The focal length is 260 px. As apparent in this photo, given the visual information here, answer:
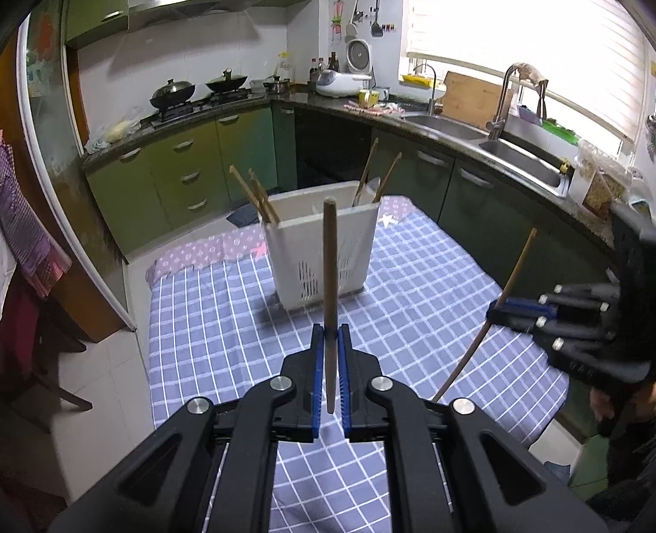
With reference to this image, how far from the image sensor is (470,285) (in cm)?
42.7

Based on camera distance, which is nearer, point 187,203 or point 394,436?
point 394,436

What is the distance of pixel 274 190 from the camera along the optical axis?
6.529 ft

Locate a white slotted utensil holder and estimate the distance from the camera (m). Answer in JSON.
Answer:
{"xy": [294, 252], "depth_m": 0.310}

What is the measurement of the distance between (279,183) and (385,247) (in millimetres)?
1642

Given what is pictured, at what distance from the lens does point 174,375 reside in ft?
0.990

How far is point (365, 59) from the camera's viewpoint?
129.1 centimetres

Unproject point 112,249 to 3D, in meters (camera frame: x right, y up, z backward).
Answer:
(-1.405, 0.112, -1.290)

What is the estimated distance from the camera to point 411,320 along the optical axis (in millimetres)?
377

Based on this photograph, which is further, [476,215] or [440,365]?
[476,215]

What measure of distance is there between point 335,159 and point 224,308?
3.717 feet

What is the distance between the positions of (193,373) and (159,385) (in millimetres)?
60

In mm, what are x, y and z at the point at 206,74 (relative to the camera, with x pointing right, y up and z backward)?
(-949, 1502, -1478)

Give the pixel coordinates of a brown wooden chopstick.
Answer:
[329,287]

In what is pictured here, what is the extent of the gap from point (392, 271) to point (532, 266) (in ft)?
2.077

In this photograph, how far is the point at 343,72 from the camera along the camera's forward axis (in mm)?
1532

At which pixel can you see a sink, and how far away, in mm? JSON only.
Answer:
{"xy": [519, 159], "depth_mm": 809}

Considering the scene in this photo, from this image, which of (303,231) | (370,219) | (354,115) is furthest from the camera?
(354,115)

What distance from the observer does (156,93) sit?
1.133 metres

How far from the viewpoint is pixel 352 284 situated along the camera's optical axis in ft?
1.331

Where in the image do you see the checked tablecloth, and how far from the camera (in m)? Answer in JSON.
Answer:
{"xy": [211, 322], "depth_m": 0.370}
